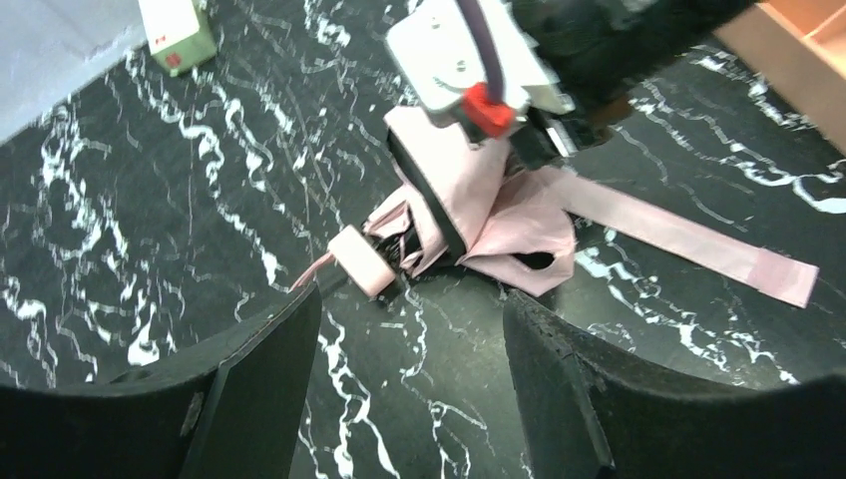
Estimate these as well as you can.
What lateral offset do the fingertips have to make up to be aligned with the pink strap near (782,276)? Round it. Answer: Right: 10 inches.
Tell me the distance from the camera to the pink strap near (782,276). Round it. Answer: About 11 inches.
